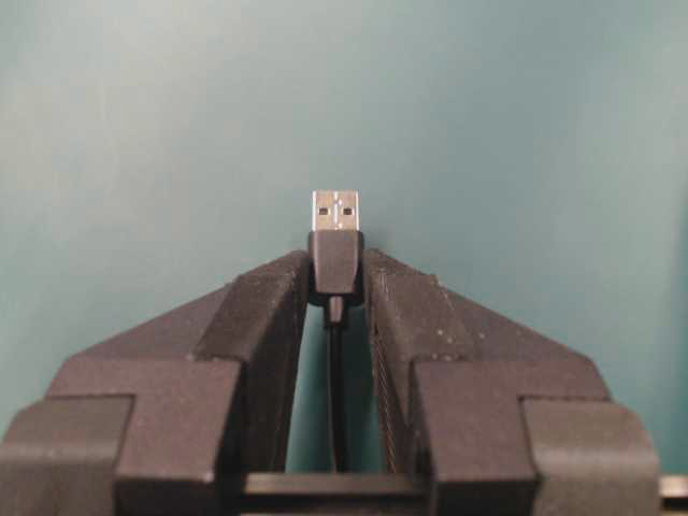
point (644, 354) z-depth: 16 cm
point (156, 371) depth: 8 cm
point (105, 123) distance to camera: 20 cm
point (675, 352) z distance from camera: 17 cm
sensor-to-point (368, 24) distance: 22 cm
